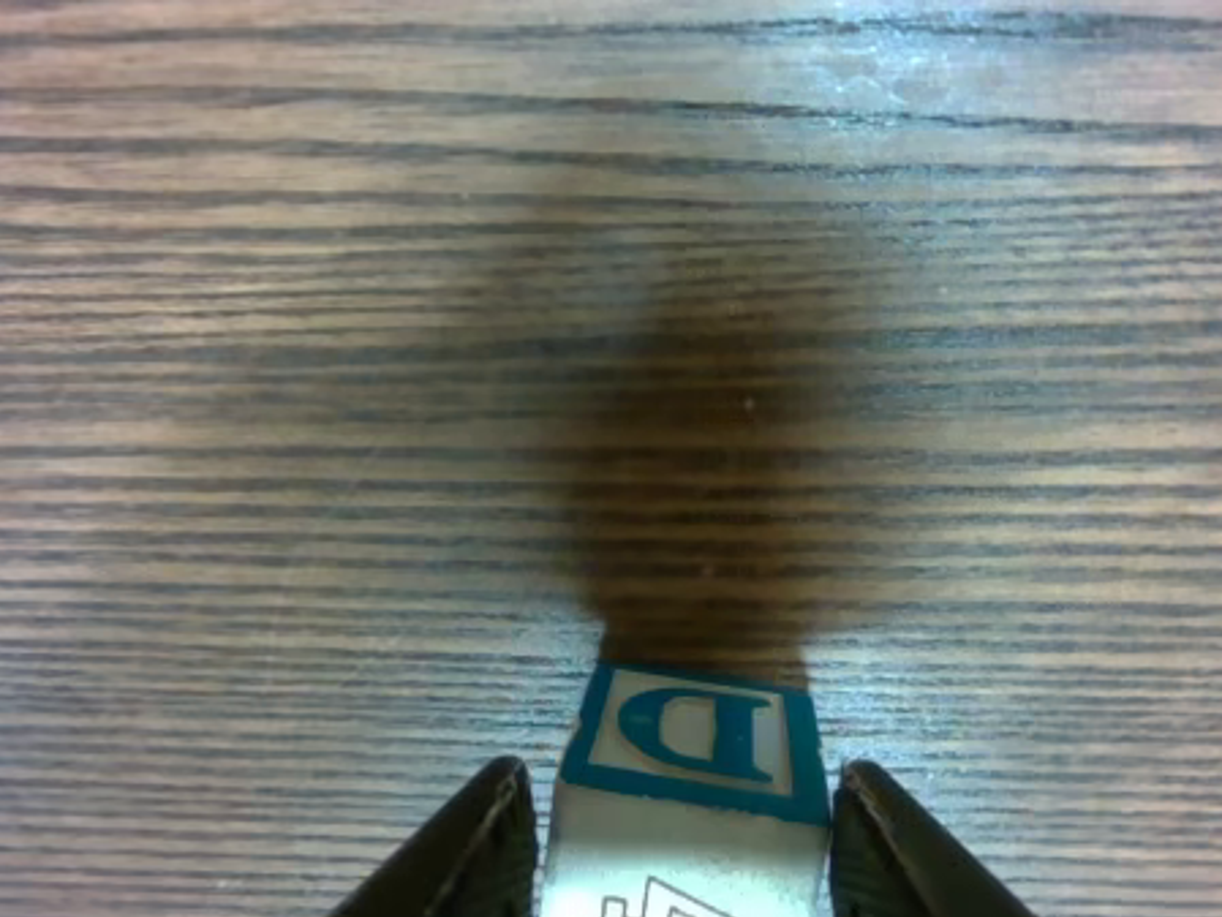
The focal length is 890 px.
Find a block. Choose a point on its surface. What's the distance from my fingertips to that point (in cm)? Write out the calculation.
Where the fingertips would meet: at (676, 810), depth ≈ 9.5 cm
Block: at (689, 834), depth ≈ 8.9 cm
Forward = object depth - fingertip depth = 8.9 - 9.5 = -0.6 cm
Right of the fingertips ≈ 0.1 cm
Down from the fingertips ≈ 0.0 cm
Distance = √(forward² + right² + down²) = √((-0.6)² + 0.1² + 0.0²) = 0.6 cm
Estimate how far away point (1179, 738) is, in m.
0.119
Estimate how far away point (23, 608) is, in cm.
12.4
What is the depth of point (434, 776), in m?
0.127
